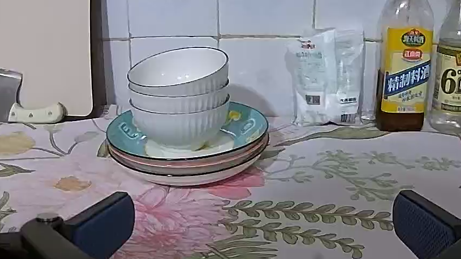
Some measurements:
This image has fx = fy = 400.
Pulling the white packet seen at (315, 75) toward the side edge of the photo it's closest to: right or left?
right

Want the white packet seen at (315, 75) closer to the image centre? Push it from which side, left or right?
right

